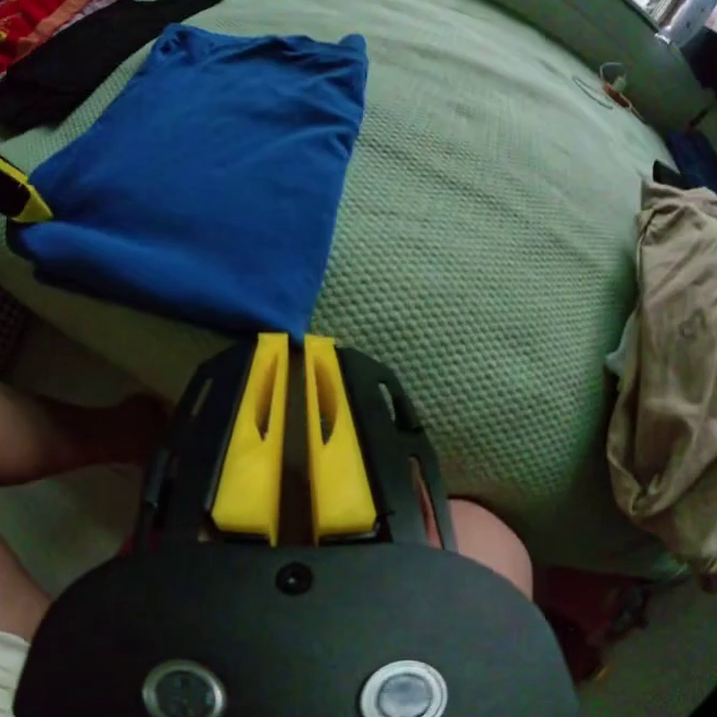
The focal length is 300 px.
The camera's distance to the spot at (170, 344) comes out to 0.170 m.
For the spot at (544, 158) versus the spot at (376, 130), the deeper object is the spot at (544, 158).
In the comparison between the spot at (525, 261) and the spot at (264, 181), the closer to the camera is the spot at (264, 181).
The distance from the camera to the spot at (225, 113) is 0.187 m.
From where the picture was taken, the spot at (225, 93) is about 0.191 m away.
